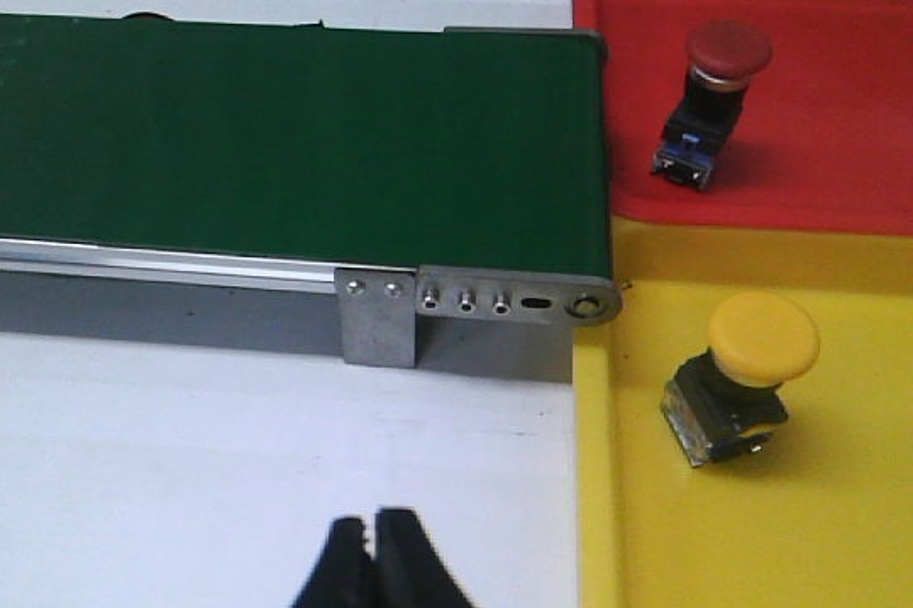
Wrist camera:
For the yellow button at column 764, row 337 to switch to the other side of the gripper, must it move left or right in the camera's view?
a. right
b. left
b. left
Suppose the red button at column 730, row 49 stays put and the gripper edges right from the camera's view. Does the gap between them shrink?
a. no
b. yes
b. yes
